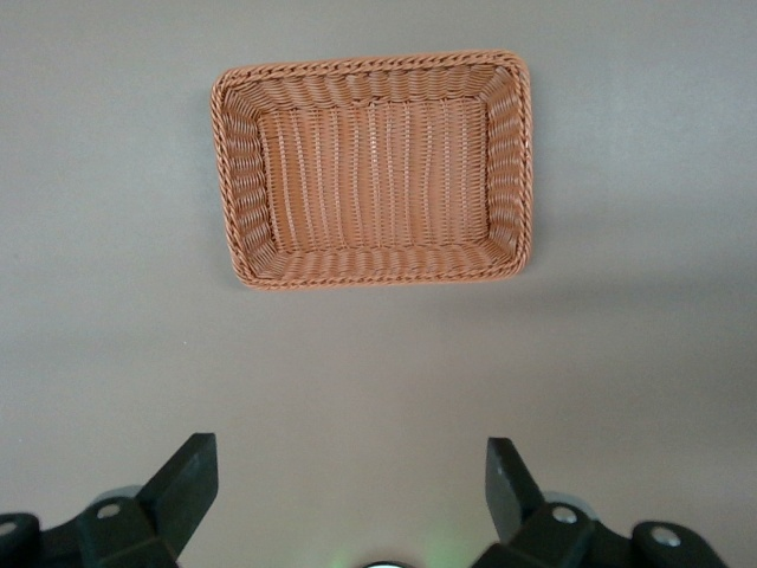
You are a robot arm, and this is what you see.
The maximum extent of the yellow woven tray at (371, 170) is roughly 34.4 cm.
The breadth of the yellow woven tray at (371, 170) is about 24.4 cm.
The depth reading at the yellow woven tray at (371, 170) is 56.4 cm.
